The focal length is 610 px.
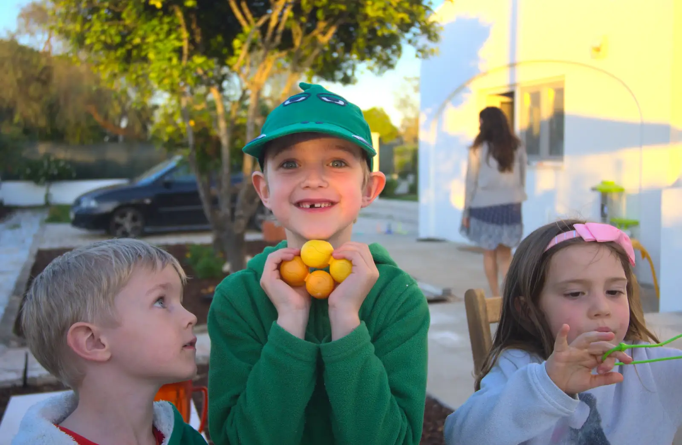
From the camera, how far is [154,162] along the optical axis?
25.1m

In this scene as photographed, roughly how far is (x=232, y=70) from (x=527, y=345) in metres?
5.83

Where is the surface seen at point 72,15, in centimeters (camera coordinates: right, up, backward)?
(-280, 215, -639)

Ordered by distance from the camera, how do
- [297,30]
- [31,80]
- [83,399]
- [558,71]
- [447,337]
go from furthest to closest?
[31,80]
[558,71]
[297,30]
[447,337]
[83,399]

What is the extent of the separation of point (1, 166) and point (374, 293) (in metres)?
24.7

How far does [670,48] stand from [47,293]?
7.23m

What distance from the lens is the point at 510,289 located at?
1.97 m

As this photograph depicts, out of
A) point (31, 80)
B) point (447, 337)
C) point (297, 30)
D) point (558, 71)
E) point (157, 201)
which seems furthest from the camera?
point (31, 80)

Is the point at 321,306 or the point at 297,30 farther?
the point at 297,30

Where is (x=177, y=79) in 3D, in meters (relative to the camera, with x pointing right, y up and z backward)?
(-1.61, 1.41, -6.04)

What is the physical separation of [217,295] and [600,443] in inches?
45.3

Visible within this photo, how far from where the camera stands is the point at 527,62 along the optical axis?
358 inches

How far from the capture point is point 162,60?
600cm

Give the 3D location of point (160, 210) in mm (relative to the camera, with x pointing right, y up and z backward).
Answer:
(-3773, 249, -12766)

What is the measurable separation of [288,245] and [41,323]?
65 cm

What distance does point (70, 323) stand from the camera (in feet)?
4.89

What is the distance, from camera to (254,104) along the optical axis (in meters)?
6.56

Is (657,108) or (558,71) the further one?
(558,71)

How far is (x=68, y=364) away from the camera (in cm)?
152

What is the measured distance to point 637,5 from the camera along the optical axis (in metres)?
7.21

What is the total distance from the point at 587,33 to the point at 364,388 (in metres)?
7.82

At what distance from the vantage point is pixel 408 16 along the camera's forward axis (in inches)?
251

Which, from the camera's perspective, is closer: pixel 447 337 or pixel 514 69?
pixel 447 337
